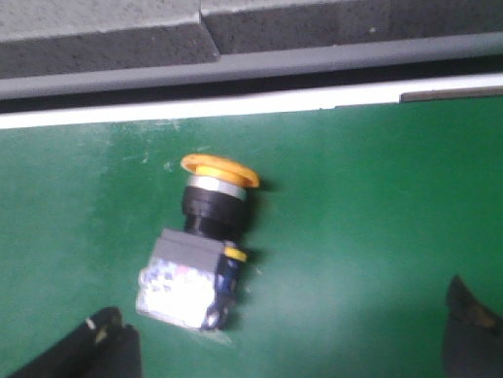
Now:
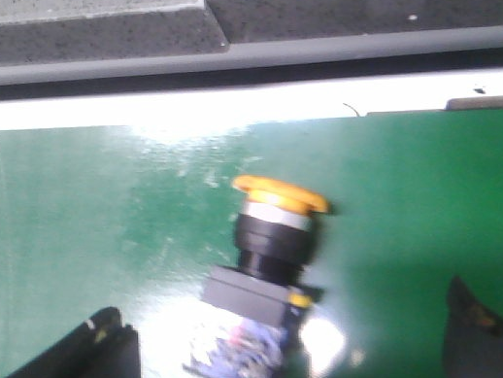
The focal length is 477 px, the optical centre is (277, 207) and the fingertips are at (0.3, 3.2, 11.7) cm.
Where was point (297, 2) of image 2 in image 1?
[276, 17]
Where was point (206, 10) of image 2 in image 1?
[201, 24]
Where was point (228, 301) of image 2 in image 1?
[174, 255]
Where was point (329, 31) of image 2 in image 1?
[304, 43]
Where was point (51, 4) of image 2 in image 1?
[71, 21]
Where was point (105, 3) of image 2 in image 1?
[117, 19]
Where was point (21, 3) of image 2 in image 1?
[46, 21]
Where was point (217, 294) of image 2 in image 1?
[165, 250]
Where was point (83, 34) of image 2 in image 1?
[97, 47]
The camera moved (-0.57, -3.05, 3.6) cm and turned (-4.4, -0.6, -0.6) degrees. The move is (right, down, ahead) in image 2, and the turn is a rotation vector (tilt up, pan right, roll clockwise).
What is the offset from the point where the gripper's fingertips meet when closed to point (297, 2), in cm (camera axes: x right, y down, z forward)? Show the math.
Same point in image 1: (276, 17)
Lens distortion: small
Without the rotation = (276, 17) rotated by (4.4, 0.6, 0.6) degrees = (283, -27)
Parallax in y = -27 - 2 = -29 px
Pixels from centre = -27 - 207 = -234 px
Depth = (focal length * move down - pixels from centre * move ahead) / parallax = (477 * (-3.05) - (-234) * 3.6) / (-29) = (-1454.85 - (-842.4)) / (-29) = -612.45 / (-29) = 21.1 cm
Right of the camera = (x - centre x) * depth / focal length = (297 - 277) * 21.1 / 477 = 0.9 cm
Down from the camera = (y - centre y) * depth / focal length = (2 - 207) * 21.1 / 477 = -9.1 cm
Offset = (right, down, depth) - fingertips = (0.9, -9.1, 21.1) - (0.3, 3.2, 11.7) = (0.6, -12.3, 9.4) cm
Between the fingers? no
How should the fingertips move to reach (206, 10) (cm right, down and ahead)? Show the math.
Same point in image 1: (201, 24)
Lens distortion: small
Without the rotation = (201, 24) rotated by (4.4, 0.6, 0.6) degrees = (206, -20)
Parallax in y = -20 - 10 = -30 px
Pixels from centre = -20 - 207 = -227 px
Depth = (focal length * move down - pixels from centre * move ahead) / parallax = (477 * (-3.05) - (-227) * 3.6) / (-30) = (-1454.85 - (-817.2)) / (-30) = -637.65 / (-30) = 21.3 cm
Right of the camera = (x - centre x) * depth / focal length = (206 - 277) * 21.3 / 477 = -3.2 cm
Down from the camera = (y - centre y) * depth / focal length = (10 - 207) * 21.3 / 477 = -8.8 cm
Offset = (right, down, depth) - fingertips = (-3.2, -8.8, 21.3) - (0.3, 3.2, 11.7) = (-3.5, -12.0, 9.6) cm
Between the fingers? no
